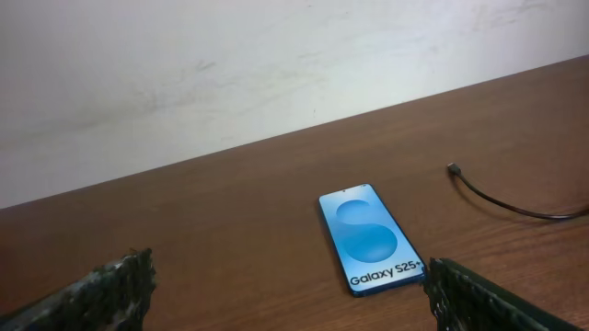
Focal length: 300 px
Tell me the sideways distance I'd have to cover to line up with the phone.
right 0.085m
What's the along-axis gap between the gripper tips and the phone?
0.153m
